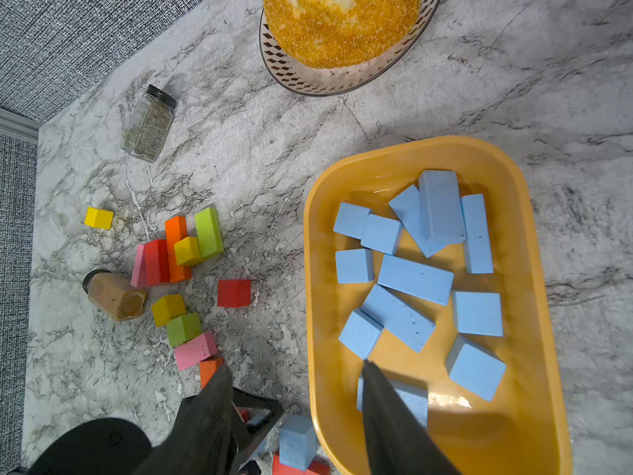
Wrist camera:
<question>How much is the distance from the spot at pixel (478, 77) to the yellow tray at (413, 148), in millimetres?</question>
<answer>About 118 millimetres.</answer>
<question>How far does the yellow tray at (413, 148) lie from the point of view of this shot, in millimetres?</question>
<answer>About 220 millimetres.</answer>
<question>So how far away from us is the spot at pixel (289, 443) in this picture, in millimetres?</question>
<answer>About 268 millimetres.</answer>
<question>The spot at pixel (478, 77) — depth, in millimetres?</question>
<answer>About 265 millimetres.</answer>
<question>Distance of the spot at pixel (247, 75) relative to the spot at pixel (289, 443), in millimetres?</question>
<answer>About 437 millimetres.</answer>
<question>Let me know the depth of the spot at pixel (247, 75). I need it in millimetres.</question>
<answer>About 380 millimetres.</answer>
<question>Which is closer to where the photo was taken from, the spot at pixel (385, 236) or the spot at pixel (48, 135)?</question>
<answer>The spot at pixel (385, 236).</answer>
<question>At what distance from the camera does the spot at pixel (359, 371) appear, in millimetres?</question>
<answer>About 272 millimetres.</answer>
